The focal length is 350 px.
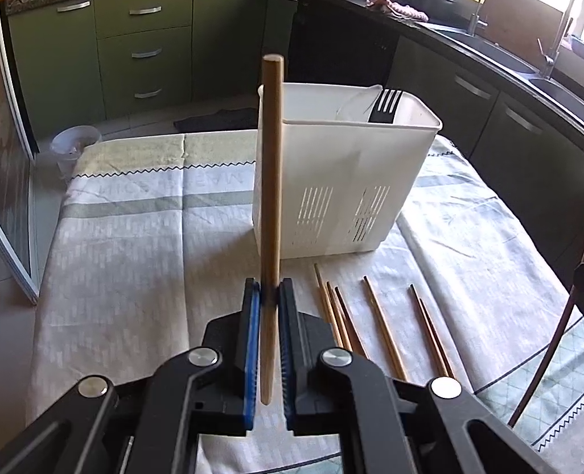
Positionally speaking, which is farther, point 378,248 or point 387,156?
point 378,248

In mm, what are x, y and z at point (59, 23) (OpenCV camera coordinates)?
(-977, -886, 1030)

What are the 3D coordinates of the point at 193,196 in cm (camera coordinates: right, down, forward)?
(-11.1, -4.5, 38.4)

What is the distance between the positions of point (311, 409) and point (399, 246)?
0.331 meters

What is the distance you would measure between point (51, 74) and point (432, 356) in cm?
171.0

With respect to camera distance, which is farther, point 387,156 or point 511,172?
point 511,172

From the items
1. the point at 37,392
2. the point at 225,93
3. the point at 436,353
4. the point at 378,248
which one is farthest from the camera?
the point at 225,93

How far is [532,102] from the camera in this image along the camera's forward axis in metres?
0.698

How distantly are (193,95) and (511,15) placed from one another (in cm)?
160.9

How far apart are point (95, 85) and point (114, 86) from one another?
0.316ft

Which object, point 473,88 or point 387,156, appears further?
point 473,88

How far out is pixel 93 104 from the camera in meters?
1.420

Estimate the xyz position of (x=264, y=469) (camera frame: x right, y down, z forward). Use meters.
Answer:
(-0.016, 0.170, 0.213)

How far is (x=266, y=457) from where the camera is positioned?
21.9 centimetres

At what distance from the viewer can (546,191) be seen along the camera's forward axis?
29.22 inches

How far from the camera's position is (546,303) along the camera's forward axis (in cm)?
35.0

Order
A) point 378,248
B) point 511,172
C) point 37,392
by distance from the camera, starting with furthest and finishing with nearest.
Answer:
point 511,172 > point 378,248 > point 37,392

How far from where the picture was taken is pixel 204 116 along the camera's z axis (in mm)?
1777

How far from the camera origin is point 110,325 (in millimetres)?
265

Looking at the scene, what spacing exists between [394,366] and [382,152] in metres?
0.180

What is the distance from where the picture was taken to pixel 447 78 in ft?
2.940

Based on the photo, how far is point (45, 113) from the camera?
4.247ft

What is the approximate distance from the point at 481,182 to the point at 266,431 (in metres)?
0.474
